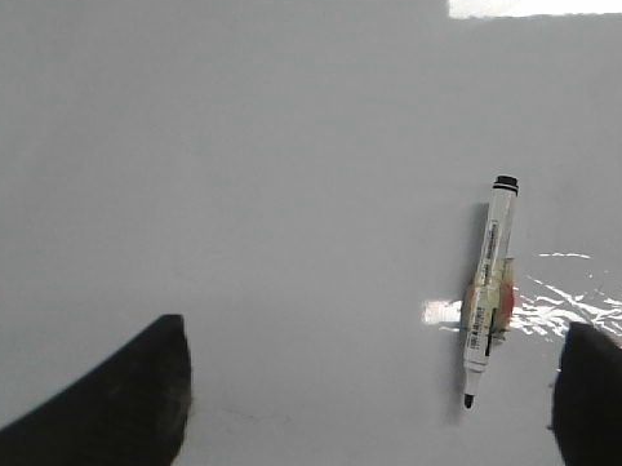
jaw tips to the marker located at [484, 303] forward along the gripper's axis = 23.2 centimeters.
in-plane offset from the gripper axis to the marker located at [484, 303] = 6.8 centimeters to the right; 13.0 centimeters down.
